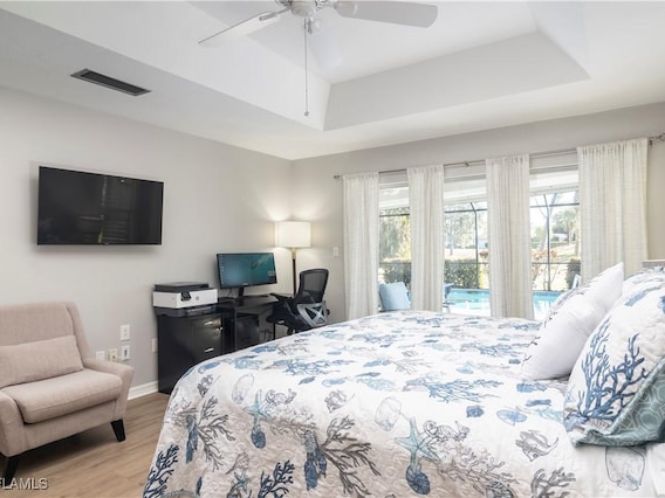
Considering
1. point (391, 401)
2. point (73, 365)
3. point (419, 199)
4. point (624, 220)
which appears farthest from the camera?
point (419, 199)

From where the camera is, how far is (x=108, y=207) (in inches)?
141

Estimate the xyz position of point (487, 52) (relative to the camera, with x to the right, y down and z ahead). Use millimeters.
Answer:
(1205, -1530, 3355)

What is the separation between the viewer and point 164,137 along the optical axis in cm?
412

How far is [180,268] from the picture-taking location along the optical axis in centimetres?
425

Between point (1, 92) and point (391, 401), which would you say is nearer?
point (391, 401)

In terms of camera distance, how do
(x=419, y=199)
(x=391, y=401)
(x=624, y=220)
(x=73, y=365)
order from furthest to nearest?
(x=419, y=199)
(x=624, y=220)
(x=73, y=365)
(x=391, y=401)

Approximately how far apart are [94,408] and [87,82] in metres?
2.16

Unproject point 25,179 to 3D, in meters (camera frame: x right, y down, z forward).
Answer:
(-2.21, -0.50, 3.18)

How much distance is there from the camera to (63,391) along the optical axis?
8.43 feet

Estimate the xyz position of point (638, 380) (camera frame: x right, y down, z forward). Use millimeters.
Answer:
(755, 325, 1058)

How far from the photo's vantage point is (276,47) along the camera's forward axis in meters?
3.43

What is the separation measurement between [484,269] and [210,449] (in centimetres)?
353

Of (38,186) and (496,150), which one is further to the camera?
(496,150)

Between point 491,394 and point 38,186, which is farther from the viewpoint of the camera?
point 38,186

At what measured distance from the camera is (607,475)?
1.02 m

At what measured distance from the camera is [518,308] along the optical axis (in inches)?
160

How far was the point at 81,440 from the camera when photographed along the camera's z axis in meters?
2.95

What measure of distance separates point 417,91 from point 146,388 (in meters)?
3.53

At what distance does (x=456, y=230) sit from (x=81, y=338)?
11.6ft

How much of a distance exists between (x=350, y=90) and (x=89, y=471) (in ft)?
11.5

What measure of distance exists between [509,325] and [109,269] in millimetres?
3144

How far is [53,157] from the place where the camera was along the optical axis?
3.34 metres
